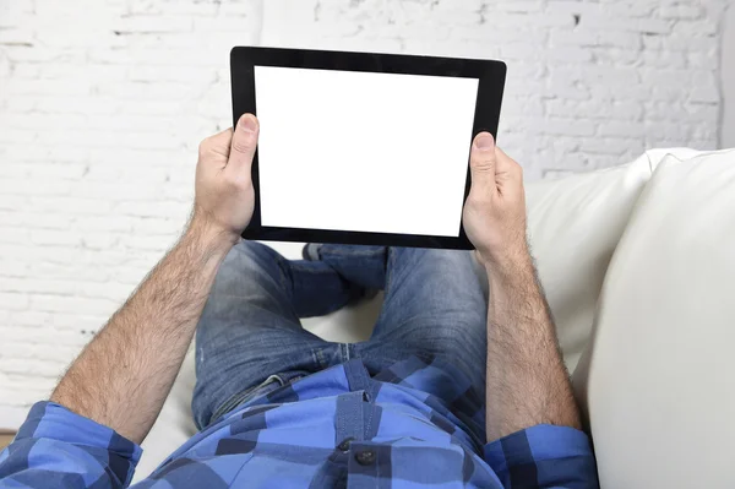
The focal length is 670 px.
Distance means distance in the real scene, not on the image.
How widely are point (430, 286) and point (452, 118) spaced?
0.32 meters

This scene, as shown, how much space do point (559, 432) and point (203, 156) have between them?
1.74 ft

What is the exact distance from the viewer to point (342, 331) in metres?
1.22

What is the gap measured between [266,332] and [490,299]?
32 centimetres

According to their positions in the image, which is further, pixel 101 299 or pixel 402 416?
pixel 101 299

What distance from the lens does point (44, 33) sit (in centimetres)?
192

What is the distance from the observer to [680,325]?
58 centimetres

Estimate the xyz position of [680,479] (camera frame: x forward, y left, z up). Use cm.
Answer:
(54, -25, -19)

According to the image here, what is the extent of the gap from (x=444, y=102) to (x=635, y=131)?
1.36 metres

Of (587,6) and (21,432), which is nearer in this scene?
(21,432)

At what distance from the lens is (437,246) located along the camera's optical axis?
34.4 inches

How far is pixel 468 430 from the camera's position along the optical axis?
0.87 metres

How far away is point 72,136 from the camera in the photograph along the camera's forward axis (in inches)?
77.2

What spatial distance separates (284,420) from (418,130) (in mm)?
371

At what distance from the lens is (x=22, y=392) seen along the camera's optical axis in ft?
6.57

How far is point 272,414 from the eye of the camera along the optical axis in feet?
2.46

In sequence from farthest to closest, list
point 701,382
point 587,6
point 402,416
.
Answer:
1. point 587,6
2. point 402,416
3. point 701,382

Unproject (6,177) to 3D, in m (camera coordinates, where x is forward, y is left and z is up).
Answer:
(1.97, 1.05, 0.20)

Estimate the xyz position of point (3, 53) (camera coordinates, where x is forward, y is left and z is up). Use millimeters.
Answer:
(1928, 1043, 547)

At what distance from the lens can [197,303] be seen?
874mm

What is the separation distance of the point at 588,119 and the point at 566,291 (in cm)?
119

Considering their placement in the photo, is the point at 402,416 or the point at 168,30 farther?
the point at 168,30

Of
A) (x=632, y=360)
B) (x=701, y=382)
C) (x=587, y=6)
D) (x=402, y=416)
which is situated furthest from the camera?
(x=587, y=6)
